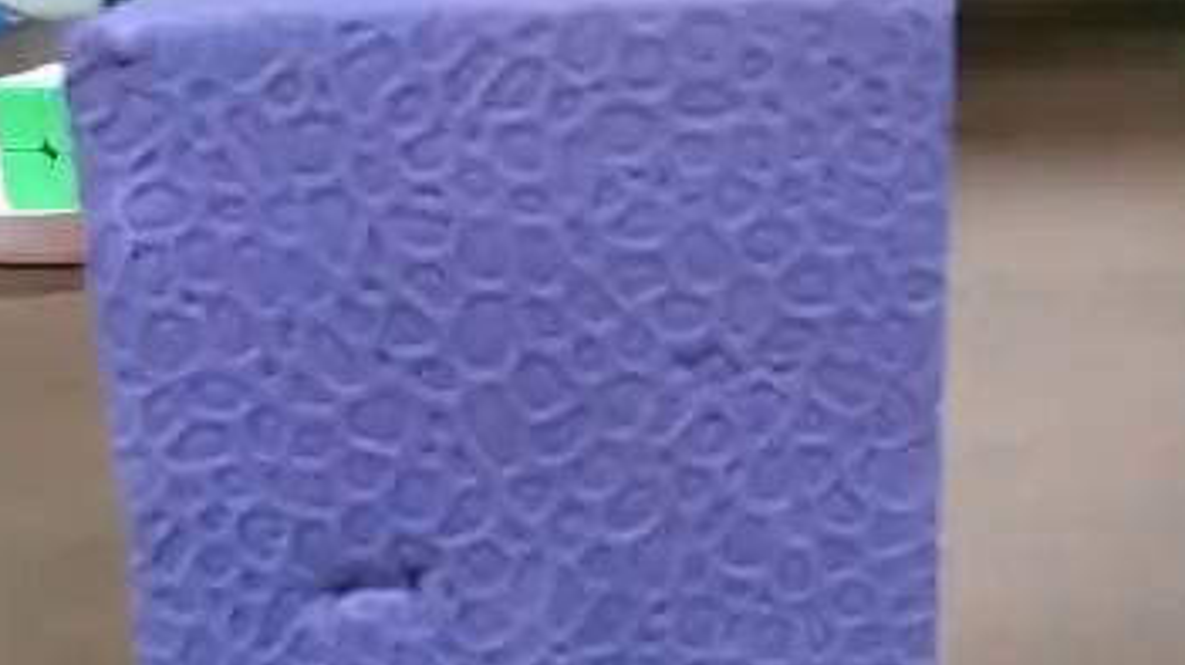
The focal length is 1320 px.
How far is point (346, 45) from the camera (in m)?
0.08
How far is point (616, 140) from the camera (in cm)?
8.3
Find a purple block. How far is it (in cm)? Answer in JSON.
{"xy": [521, 275], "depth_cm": 8.5}
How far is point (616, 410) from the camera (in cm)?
8.8
